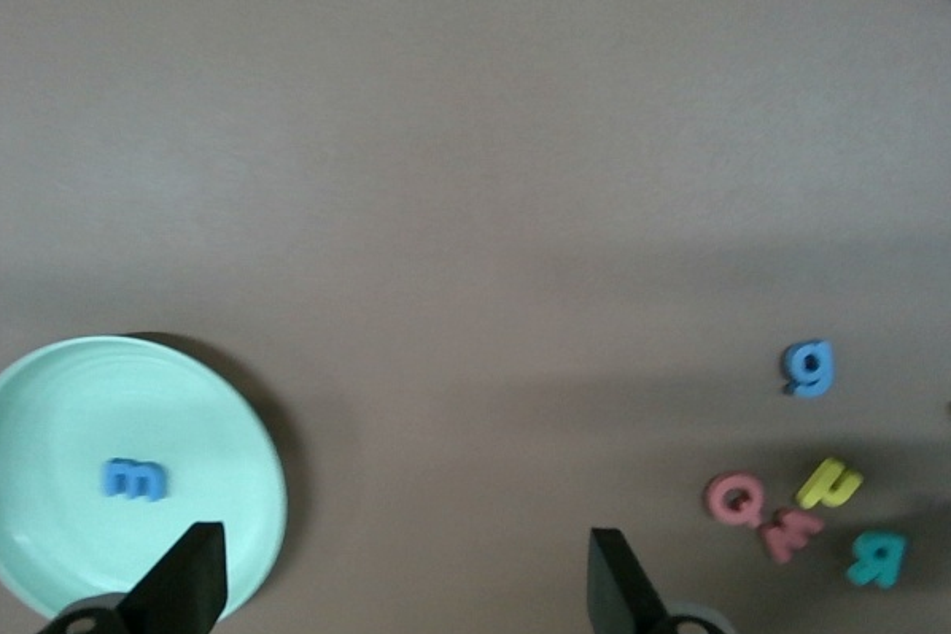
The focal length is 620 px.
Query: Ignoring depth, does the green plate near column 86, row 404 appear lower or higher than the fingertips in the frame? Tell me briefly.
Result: The green plate near column 86, row 404 is higher in the frame.
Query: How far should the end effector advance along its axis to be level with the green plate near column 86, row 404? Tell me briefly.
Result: Approx. 0.22 metres.
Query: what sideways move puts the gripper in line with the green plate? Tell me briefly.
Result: 0.22 metres left, roughly.
